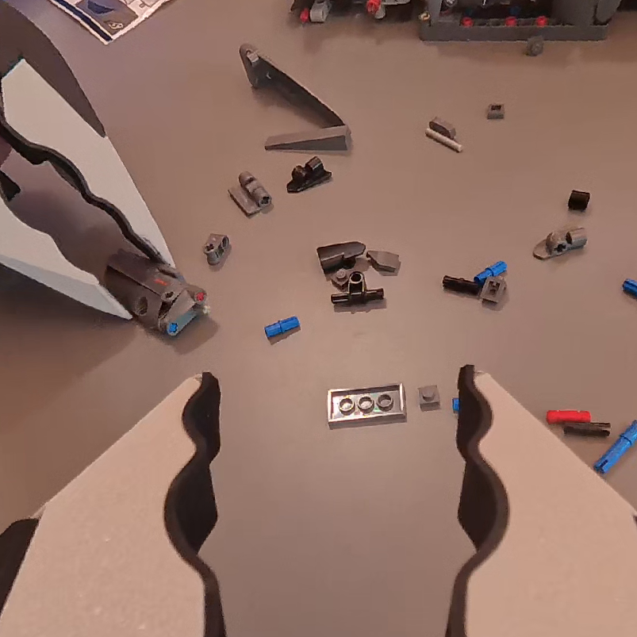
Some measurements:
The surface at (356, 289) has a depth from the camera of 11.7 in.
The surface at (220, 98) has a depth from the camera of 16.5 in.
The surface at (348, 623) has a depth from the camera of 8.2 in.
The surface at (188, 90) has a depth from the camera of 17.0 in.
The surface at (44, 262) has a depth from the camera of 11.6 in.
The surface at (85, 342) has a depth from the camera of 12.6 in.
